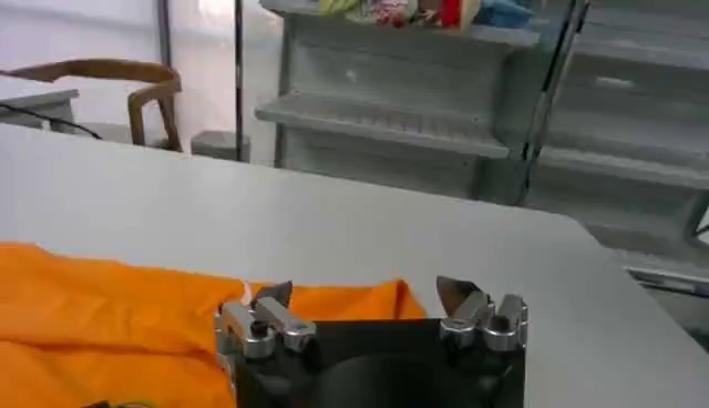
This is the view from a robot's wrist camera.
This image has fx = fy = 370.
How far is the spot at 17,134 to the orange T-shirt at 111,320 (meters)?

about 0.570 meters

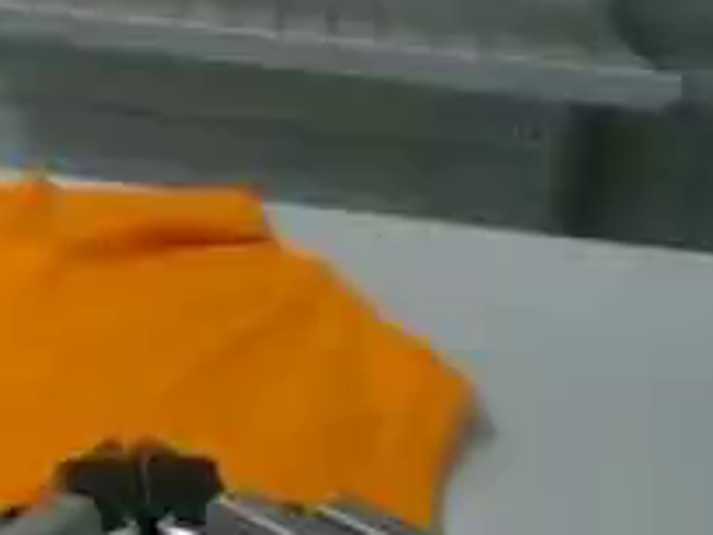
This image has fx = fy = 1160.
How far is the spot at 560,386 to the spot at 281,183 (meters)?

about 1.227 meters

